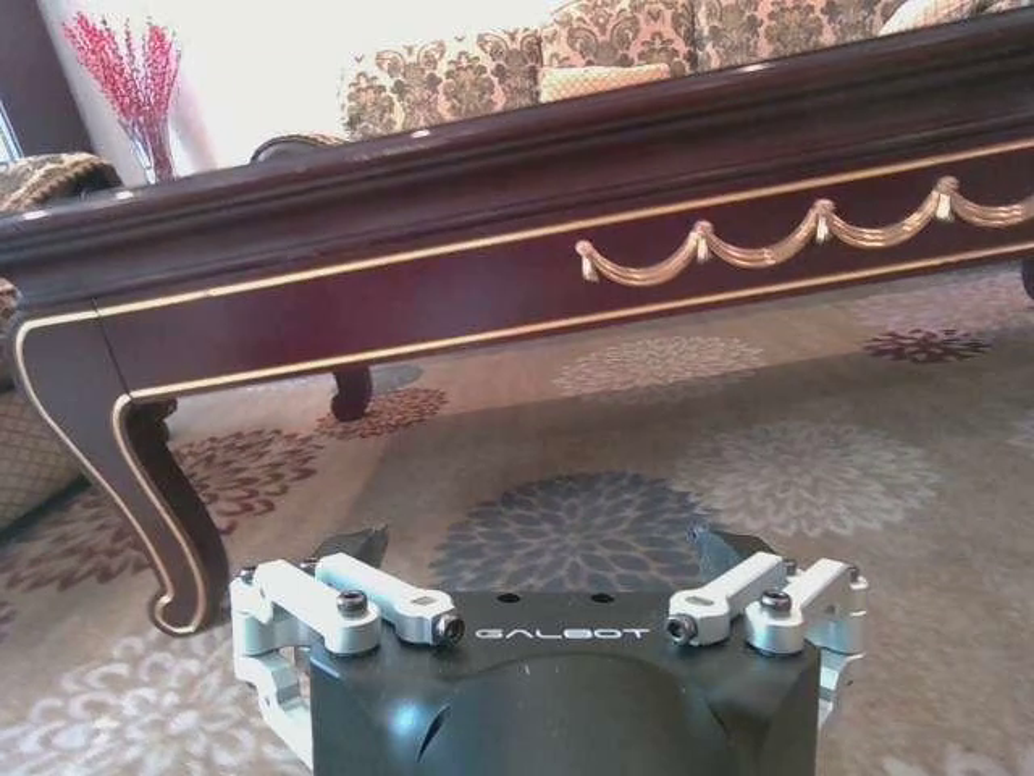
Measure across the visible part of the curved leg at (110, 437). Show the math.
Physical span: about 40.0 cm
Edge pixels: (44, 319), (212, 617)
Apparent span = sqrt((212 - 44)^2 + (617 - 319)^2) = 342 px
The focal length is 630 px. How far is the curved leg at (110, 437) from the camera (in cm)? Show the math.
Depth = focal length * physical span / apparent span = 630 * 40.0 / 342 = 73.7 cm
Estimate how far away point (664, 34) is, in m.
2.171
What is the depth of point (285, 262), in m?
0.619
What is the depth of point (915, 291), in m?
1.576
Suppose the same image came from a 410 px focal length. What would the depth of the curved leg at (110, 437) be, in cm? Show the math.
Depth = focal length * physical span / apparent span = 410 * 40.0 / 342 = 48.0 cm
